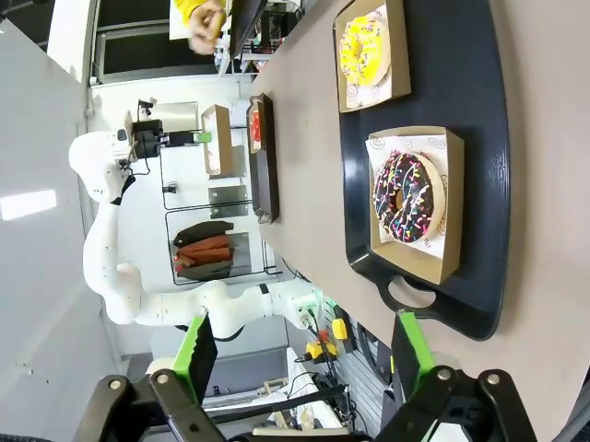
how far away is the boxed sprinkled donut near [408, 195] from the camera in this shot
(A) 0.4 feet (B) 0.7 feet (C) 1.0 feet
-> C
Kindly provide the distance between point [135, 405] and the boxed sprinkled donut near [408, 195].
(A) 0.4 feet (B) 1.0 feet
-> B
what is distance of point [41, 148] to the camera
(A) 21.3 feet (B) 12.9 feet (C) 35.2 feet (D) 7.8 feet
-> D
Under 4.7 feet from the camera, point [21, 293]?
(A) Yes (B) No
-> B
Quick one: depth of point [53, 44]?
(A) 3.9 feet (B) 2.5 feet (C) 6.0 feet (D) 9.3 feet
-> D
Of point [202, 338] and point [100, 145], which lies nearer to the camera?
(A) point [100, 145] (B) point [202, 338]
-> B
